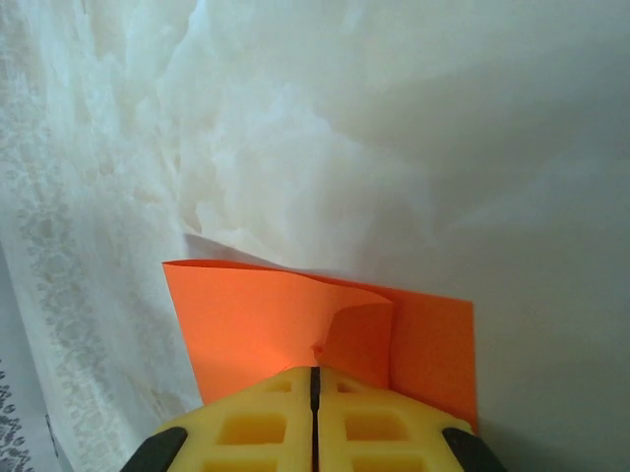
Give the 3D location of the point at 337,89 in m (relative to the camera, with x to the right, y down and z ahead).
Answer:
(0.004, -0.028, 0.073)

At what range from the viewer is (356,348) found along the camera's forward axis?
0.083 m

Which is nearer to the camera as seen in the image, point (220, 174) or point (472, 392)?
point (472, 392)

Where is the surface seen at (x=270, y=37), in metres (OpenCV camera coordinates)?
(-0.010, -0.043, 0.082)

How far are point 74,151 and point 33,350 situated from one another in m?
0.492

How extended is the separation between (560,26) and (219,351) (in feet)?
0.385

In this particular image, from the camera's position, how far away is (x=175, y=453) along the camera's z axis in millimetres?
58

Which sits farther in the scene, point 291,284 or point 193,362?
point 193,362

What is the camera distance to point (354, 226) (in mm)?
77

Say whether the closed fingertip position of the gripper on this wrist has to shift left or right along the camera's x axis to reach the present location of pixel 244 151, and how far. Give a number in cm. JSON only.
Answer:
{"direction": "left", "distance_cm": 1.8}

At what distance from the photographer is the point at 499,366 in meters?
0.062

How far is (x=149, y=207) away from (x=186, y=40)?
0.066 metres

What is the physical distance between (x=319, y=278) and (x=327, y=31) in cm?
5.0

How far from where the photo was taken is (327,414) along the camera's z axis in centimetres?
6.8

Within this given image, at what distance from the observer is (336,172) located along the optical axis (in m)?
0.077

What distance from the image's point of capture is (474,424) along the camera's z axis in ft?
0.223

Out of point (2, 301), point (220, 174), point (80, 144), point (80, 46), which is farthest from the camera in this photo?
point (2, 301)

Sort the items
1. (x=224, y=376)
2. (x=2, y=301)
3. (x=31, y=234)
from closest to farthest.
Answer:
(x=224, y=376)
(x=31, y=234)
(x=2, y=301)

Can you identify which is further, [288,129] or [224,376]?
[224,376]

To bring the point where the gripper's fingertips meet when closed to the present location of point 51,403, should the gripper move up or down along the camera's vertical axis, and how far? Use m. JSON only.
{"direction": "down", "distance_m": 0.191}

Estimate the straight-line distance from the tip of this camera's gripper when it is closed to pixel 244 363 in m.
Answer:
0.032

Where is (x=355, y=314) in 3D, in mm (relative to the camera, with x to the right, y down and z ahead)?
(9, 15, 81)

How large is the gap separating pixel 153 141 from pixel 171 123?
0.016 meters

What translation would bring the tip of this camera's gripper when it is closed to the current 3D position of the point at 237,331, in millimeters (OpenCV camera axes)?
(-24, -8, 22)

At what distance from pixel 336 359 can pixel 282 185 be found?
0.042 metres

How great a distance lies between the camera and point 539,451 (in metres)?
0.061

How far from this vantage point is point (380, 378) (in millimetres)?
81
